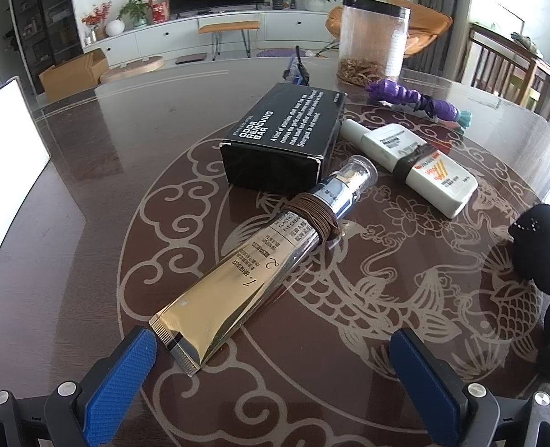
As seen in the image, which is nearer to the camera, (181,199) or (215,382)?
(215,382)

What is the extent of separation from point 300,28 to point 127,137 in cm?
282.4

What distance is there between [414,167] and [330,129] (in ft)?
0.204

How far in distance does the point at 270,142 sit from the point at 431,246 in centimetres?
11.5

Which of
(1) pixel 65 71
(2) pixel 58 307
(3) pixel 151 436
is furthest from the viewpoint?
(1) pixel 65 71

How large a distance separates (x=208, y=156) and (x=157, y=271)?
0.348 feet

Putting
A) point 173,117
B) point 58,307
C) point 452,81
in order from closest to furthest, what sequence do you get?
1. point 58,307
2. point 173,117
3. point 452,81

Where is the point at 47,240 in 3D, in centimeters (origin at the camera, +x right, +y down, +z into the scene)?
(-17.6, 0.8, 16.3)

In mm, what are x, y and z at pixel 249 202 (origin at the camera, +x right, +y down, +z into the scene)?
(-16, -14, 179)

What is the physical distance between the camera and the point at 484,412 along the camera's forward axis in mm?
48

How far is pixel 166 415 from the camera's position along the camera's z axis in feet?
0.306

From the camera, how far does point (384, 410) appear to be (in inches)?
3.70

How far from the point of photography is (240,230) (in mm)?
164

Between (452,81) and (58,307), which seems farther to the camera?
(452,81)

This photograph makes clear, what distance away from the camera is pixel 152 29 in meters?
2.190

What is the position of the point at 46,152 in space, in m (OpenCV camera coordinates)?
(-0.258, -0.089, 0.231)

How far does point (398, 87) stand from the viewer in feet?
0.827

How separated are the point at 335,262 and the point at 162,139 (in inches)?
7.62

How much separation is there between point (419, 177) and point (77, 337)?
0.234 metres

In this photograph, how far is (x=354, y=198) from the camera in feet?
0.489

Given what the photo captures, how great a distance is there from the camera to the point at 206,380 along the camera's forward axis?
0.343ft

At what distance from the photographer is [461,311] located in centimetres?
12.3
